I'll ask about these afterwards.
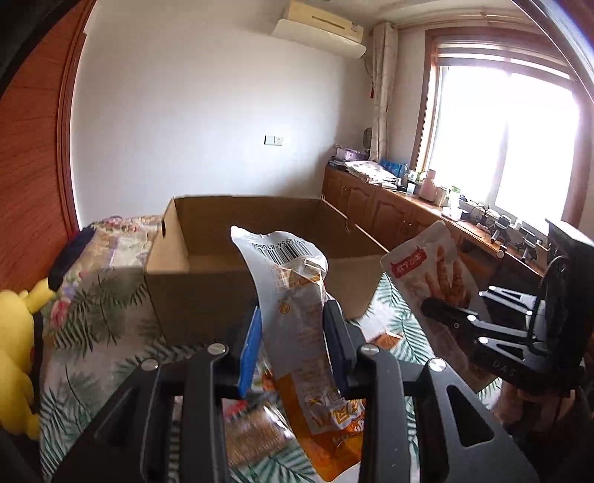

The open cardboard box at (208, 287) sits 21 cm from the camera.
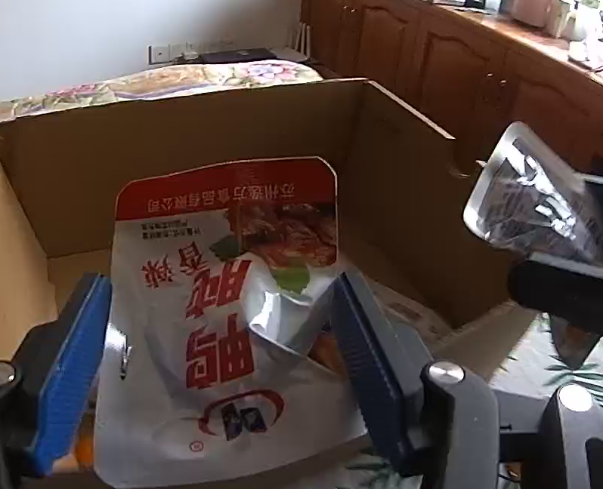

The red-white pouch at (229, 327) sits 11 cm from the camera.
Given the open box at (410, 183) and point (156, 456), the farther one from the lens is the open box at (410, 183).
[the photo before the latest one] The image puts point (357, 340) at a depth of 9 cm.
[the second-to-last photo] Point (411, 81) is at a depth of 143 cm.
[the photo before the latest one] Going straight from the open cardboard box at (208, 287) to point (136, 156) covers 192 cm.
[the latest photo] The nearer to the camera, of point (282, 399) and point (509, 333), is point (282, 399).
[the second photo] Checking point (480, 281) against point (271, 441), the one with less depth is point (271, 441).
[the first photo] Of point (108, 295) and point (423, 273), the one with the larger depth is point (108, 295).
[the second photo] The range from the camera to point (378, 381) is 9 cm.
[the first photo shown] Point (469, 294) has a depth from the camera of 16 cm.
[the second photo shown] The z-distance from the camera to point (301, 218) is 12 cm.
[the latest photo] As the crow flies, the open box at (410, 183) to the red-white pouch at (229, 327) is 27 cm.
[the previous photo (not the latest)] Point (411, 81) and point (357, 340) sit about 225 cm from each other.
